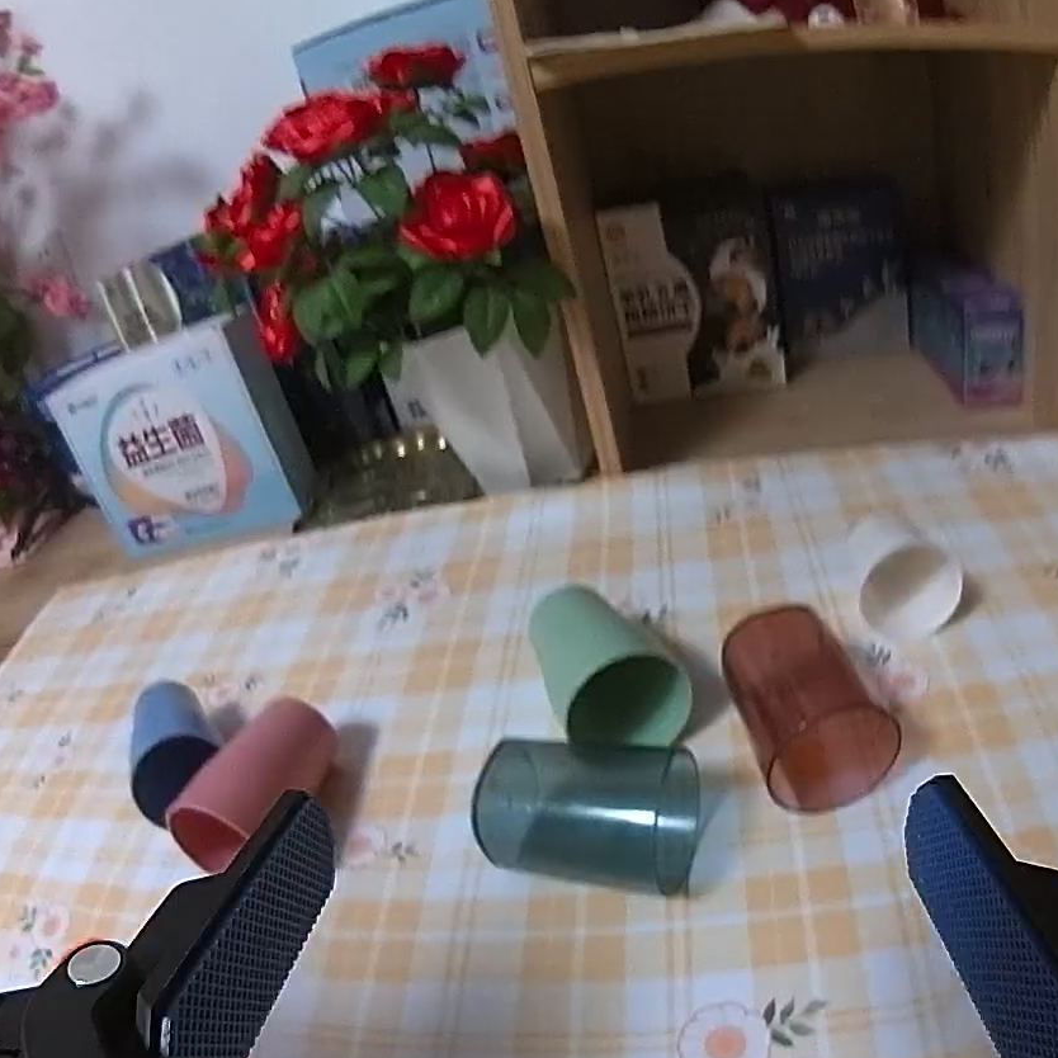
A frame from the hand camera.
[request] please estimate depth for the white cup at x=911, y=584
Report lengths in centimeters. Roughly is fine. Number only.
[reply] 45
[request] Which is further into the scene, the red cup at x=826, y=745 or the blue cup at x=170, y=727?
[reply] blue cup
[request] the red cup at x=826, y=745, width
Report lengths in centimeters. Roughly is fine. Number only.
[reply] 6
